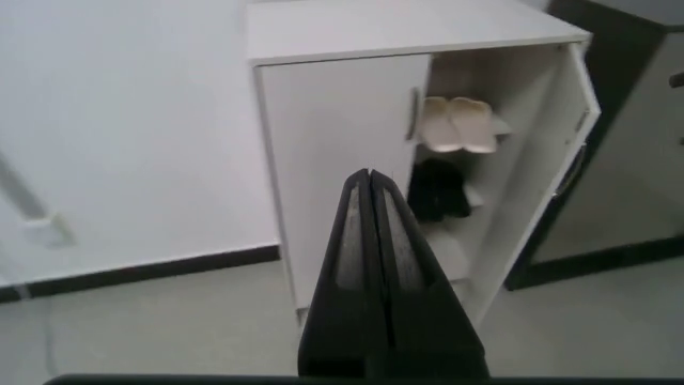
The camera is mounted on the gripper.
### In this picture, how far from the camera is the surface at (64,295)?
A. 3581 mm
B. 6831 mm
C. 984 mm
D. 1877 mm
C. 984 mm

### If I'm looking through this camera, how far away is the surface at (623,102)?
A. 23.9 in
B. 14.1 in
A. 23.9 in

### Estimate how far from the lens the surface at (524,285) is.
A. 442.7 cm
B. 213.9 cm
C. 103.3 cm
C. 103.3 cm

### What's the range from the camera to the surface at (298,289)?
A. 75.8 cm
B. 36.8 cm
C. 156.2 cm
A. 75.8 cm

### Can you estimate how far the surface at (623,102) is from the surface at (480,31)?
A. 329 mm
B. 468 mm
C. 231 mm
A. 329 mm

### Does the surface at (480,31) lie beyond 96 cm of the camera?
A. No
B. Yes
A. No

